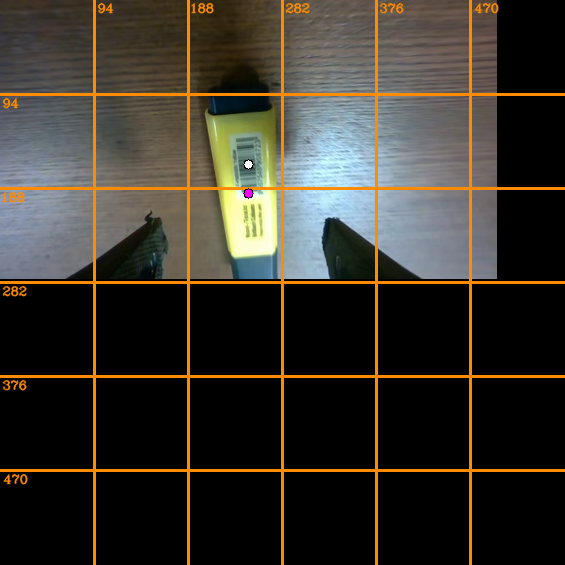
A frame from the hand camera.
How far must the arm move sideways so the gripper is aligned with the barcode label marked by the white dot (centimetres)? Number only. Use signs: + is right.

+0.1

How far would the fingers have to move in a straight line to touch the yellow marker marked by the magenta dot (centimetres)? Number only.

1.6

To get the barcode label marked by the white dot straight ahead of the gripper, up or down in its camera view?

up

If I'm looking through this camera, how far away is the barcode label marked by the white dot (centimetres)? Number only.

9.9

